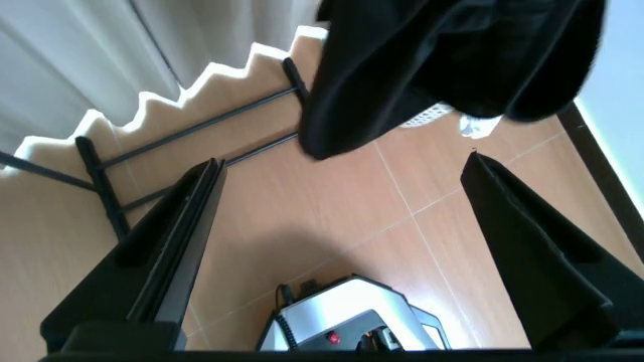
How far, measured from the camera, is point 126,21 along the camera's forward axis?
754 millimetres

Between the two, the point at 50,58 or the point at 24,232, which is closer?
the point at 50,58

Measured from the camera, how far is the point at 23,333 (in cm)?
97.0

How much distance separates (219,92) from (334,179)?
52.9 cm

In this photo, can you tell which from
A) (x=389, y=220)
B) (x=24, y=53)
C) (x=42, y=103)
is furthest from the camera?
(x=389, y=220)

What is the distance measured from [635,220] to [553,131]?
18.50 inches

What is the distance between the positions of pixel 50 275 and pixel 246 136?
75.1cm

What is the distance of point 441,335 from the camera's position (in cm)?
96.0

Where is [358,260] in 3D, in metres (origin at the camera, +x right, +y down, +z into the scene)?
(0.144, 0.291, 1.182)

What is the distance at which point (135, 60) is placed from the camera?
0.92 metres

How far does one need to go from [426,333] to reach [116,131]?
118.3cm

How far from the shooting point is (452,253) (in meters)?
1.25

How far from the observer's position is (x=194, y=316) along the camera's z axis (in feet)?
3.48

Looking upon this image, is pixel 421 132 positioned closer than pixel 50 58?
No

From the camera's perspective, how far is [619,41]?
44.94 inches

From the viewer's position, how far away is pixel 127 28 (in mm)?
778

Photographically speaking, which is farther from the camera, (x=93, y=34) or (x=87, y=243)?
(x=87, y=243)

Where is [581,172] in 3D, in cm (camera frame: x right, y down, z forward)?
(113.6, -3.1, 141.0)

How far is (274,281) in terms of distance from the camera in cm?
112.4

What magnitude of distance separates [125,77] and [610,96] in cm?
170.7

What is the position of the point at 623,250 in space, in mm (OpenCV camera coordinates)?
(1285, 301, 1373)

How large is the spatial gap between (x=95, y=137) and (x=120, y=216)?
29.0 centimetres

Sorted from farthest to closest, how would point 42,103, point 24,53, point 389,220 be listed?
1. point 389,220
2. point 42,103
3. point 24,53
